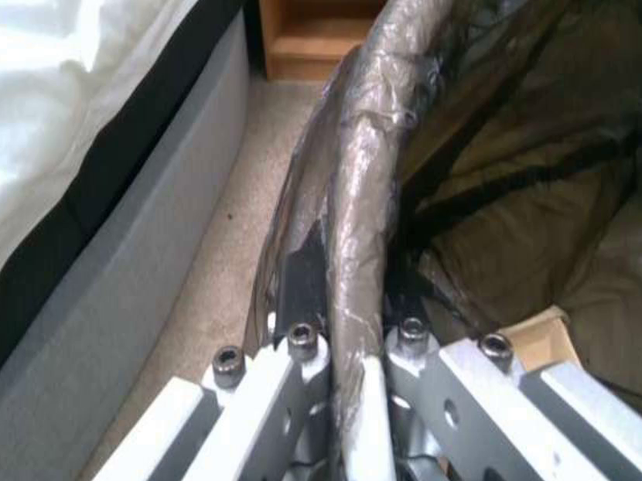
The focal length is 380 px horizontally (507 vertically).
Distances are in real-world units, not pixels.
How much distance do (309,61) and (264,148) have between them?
28.4 cm

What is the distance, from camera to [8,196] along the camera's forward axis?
255mm

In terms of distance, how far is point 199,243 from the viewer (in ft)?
2.544

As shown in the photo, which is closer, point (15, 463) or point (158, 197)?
point (15, 463)

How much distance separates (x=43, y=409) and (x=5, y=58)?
33.1 cm

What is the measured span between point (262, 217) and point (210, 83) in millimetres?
241

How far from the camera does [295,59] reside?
111.1cm

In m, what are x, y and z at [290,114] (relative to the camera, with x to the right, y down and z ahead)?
(-0.086, -0.264, 1.045)

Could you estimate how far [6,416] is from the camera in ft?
1.302

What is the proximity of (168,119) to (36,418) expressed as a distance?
405 mm

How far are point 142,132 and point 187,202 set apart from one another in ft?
0.460

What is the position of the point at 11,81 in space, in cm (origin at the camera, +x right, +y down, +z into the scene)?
(-22.5, -8.7, 26.0)

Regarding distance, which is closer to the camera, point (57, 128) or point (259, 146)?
point (57, 128)

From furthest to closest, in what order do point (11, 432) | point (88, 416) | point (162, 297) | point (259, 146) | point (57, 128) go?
point (259, 146), point (162, 297), point (88, 416), point (11, 432), point (57, 128)

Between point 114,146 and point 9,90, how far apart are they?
0.285 m

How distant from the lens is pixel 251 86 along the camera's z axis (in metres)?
1.125

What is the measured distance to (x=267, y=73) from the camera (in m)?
1.141

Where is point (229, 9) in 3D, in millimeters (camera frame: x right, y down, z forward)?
(-220, -415, 886)

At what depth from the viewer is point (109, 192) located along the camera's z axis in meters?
0.538

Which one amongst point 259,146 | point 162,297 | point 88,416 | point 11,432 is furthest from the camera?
point 259,146

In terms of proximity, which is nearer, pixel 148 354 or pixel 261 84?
pixel 148 354

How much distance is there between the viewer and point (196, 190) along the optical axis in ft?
2.418

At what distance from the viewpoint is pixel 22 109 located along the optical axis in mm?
266
